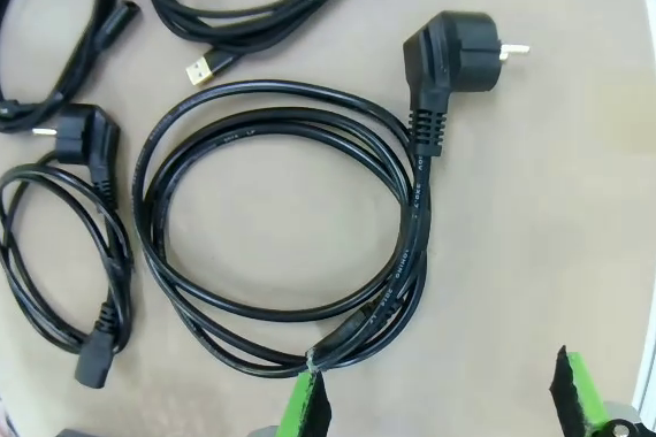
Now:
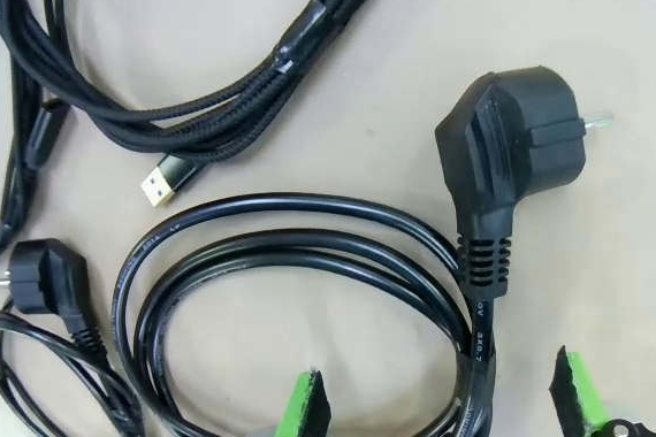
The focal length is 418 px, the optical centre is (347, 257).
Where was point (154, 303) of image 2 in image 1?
[173, 160]
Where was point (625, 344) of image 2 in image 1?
[546, 242]
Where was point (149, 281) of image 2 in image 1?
[173, 142]
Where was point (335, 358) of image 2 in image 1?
[308, 219]
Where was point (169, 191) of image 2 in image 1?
[208, 74]
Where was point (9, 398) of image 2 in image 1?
[6, 265]
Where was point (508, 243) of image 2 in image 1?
[443, 118]
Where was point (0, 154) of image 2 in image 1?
[64, 42]
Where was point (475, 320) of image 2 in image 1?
[417, 173]
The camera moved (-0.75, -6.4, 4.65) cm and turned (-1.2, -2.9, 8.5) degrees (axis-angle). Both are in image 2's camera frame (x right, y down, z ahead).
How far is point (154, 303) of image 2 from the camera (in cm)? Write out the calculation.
Same point in image 1: (173, 160)
Lens distortion: too large to triangulate
Estimated depth ≈ 17.0 cm
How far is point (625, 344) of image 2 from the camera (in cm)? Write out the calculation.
Same point in image 1: (546, 242)
Lens distortion: too large to triangulate
Estimated depth ≈ 14.6 cm
